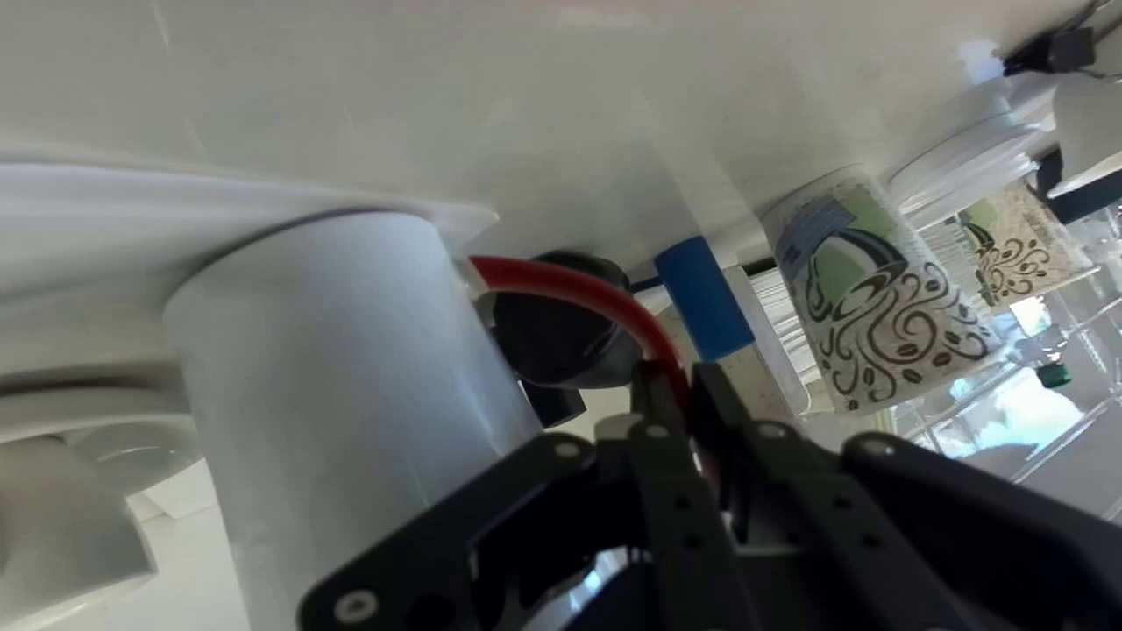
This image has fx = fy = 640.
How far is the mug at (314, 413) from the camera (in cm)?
14.7
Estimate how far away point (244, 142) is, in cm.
12.0
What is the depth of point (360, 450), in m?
0.14
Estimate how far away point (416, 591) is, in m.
0.09
